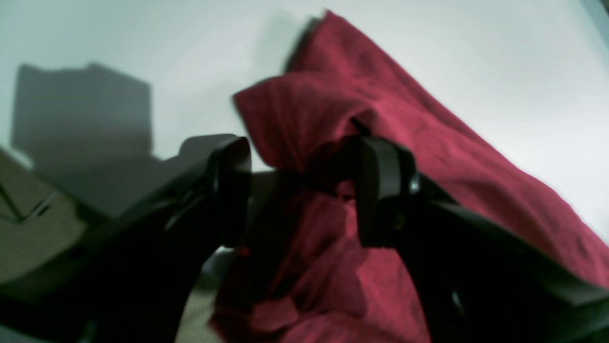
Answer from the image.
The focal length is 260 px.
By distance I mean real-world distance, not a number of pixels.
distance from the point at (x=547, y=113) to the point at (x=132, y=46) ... 0.319 metres
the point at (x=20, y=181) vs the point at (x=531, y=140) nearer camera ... the point at (x=20, y=181)
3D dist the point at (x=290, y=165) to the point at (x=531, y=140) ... 0.220 metres
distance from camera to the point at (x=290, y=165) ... 0.120 metres
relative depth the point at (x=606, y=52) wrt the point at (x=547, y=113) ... 0.082 metres
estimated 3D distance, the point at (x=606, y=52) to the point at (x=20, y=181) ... 0.548 metres
